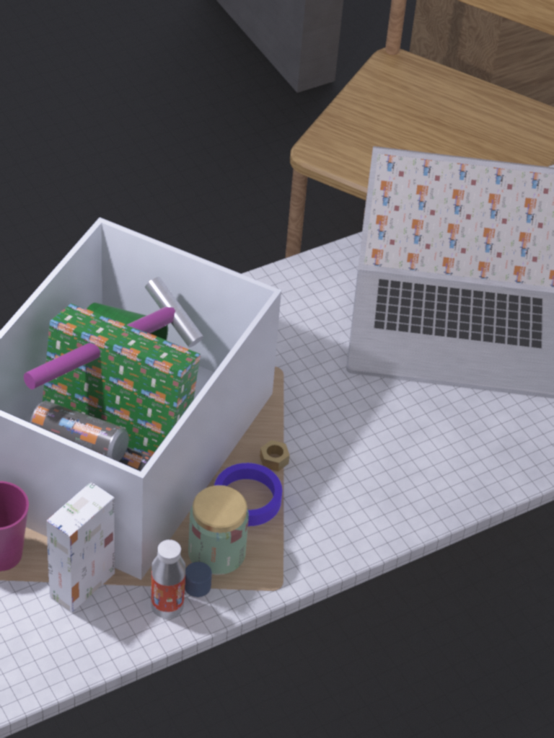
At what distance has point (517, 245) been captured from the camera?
2995 mm

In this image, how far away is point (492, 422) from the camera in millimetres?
2839

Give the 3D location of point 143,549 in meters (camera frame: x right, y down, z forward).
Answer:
(-0.181, 0.245, 2.556)

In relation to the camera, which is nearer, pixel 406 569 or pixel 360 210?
pixel 406 569

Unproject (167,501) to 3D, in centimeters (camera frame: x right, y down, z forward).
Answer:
(-14.9, 18.1, 257.2)

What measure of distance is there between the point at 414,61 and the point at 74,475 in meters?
1.527

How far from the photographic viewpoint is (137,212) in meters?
4.049

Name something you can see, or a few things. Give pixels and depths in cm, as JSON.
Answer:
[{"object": "can", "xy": [81, 429], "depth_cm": 260.0}, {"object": "bottle", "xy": [168, 581], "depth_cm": 249.6}]

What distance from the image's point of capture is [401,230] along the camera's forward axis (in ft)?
9.841

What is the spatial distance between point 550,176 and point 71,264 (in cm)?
77.5

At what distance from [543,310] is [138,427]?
2.376ft

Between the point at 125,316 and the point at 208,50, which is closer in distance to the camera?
the point at 125,316

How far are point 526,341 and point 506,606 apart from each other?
65.6 centimetres

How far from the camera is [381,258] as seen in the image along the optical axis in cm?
302.0

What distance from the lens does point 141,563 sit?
2.571 meters

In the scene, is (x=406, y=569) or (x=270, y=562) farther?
(x=406, y=569)

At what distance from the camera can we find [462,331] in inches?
116.15

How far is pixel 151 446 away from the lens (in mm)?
2664
